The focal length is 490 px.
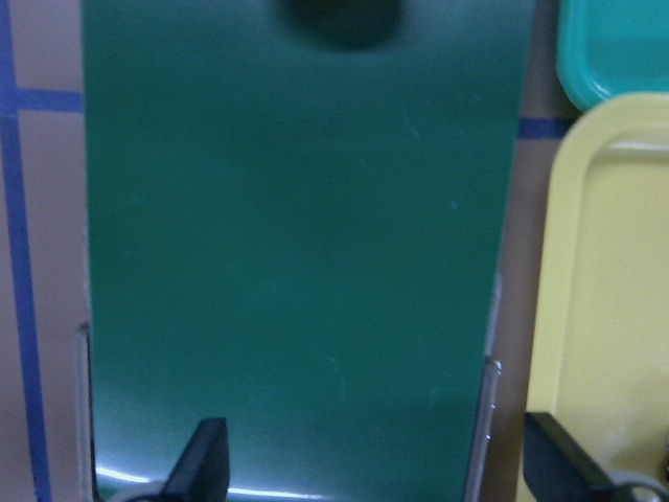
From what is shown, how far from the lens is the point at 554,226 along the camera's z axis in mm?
212

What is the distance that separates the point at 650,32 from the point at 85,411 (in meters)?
0.294

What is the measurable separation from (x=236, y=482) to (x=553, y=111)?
0.216 meters

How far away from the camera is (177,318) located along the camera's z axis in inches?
7.11

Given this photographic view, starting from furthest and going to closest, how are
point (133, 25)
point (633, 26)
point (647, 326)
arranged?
point (647, 326) > point (633, 26) > point (133, 25)

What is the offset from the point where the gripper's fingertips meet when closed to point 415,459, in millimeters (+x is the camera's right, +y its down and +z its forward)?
(19, 24, 30)

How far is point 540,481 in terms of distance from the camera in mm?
134

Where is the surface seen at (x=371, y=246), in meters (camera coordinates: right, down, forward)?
(0.012, -0.002, 0.174)

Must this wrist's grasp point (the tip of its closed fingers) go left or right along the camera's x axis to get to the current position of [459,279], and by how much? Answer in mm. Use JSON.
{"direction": "right", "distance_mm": 32}

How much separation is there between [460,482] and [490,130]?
13.5cm

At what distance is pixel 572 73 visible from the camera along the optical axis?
0.203m

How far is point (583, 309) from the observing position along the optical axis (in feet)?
0.814

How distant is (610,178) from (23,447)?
1.139ft

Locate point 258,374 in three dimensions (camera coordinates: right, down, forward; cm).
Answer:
(-3.0, 4.7, 18.4)

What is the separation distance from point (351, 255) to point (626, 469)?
0.214 metres

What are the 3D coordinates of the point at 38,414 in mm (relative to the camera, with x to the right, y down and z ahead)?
(-168, 92, 272)

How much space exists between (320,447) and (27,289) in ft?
0.590

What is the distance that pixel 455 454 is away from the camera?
0.189 m

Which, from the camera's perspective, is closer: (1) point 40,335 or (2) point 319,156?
(2) point 319,156

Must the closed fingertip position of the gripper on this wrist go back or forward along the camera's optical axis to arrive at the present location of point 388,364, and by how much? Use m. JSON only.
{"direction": "forward", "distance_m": 0.022}

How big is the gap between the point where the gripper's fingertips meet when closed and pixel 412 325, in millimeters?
39

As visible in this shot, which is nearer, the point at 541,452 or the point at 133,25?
the point at 541,452

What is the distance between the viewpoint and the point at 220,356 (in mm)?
183

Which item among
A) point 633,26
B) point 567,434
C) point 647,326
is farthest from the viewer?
point 647,326

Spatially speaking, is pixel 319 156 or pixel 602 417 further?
pixel 602 417

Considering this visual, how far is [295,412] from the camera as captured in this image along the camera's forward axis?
0.614ft

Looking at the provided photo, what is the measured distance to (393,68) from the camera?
0.530 feet
